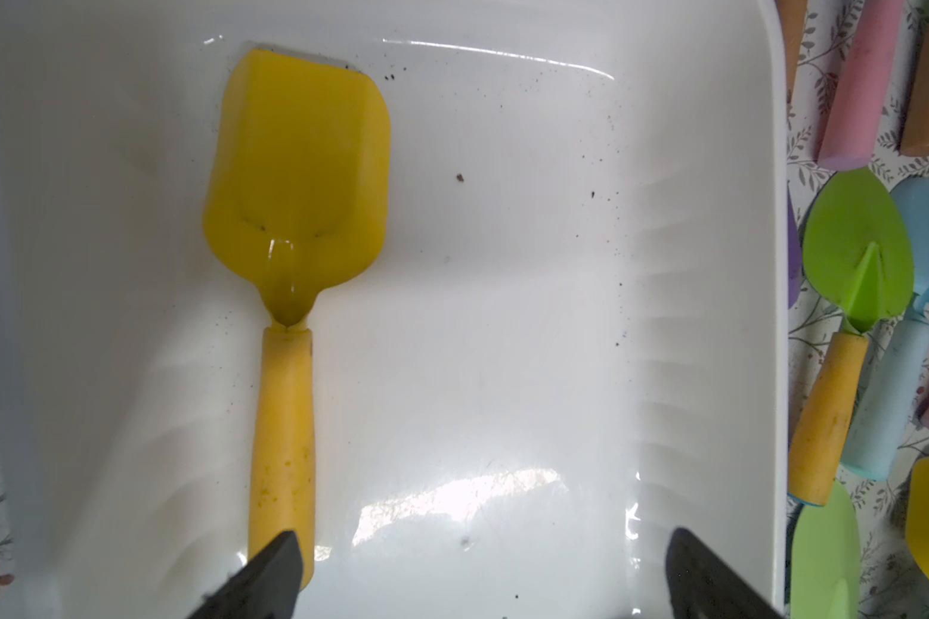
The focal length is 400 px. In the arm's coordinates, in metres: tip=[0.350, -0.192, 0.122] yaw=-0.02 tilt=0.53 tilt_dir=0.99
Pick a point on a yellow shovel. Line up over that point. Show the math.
Yellow shovel: pixel (297, 191)
Where the gripper would land: (420, 432)
Error right in the image: about -0.047 m
Error up in the image: about 0.092 m
Image right, in the arm's axes = (cos(yaw), sin(yaw)) = (cos(-0.02), sin(-0.02)) = (1.000, -0.020)
Image up, in the arm's axes = (-sin(yaw), cos(yaw)) = (0.020, 1.000)
Move = error right * image right + error up * image up = -0.047 * (1.000, -0.020) + 0.092 * (0.020, 1.000) = (-0.045, 0.093) m
Target = tip + move = (0.350, -0.192) + (-0.045, 0.093) = (0.305, -0.099) m
Length of the move = sqrt((-0.045)^2 + 0.093^2) = 0.103 m
Lined up already (within 0.02 m)? 0.103 >= 0.02, so no
